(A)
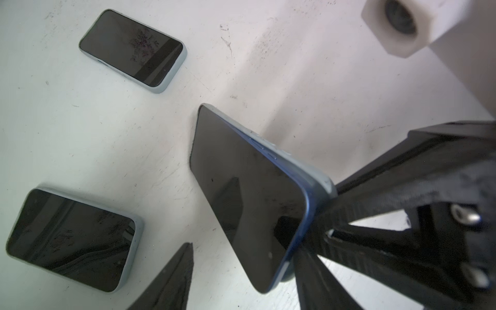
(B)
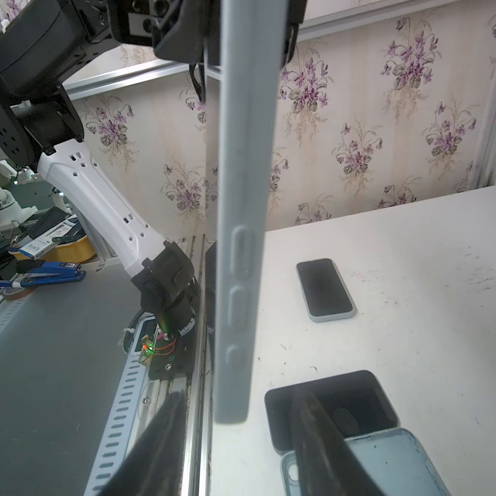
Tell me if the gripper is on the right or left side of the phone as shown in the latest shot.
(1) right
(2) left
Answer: 2
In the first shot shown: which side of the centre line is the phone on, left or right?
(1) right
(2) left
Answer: 2
